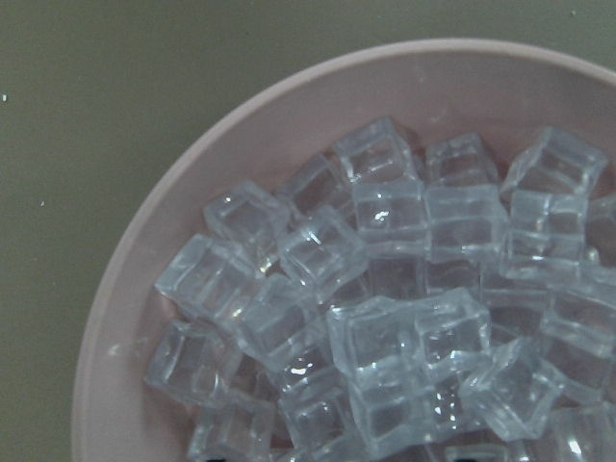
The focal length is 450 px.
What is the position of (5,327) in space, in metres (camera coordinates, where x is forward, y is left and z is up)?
(0.216, 0.147, -0.046)

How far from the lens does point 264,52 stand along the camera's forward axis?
228 mm

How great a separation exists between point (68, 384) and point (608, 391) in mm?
220

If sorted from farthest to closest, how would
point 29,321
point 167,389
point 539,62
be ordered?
point 29,321, point 167,389, point 539,62

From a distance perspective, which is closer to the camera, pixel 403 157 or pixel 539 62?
pixel 539 62

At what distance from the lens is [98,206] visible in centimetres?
22.1

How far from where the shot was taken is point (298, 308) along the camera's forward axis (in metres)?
0.151

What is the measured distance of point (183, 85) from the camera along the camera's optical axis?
0.227 m

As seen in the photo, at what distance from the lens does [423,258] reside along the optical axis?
0.154 metres

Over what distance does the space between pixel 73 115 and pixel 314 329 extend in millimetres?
170

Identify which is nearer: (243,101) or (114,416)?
(114,416)

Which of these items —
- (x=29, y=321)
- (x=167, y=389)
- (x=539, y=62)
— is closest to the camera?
(x=539, y=62)

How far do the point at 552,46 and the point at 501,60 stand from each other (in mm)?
130

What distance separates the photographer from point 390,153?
6.15 inches

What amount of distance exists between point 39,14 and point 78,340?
0.170 m

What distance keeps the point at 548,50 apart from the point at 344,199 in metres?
0.150

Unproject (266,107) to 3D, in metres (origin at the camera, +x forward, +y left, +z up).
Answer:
(0.127, 0.012, 0.036)

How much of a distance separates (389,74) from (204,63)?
131mm

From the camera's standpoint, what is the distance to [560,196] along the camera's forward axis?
0.142 meters

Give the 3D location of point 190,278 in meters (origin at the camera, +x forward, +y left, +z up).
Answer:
(0.144, 0.038, -0.014)

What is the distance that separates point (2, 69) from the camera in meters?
0.231

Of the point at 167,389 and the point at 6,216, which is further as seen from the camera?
the point at 6,216

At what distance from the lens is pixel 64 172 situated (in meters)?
0.224
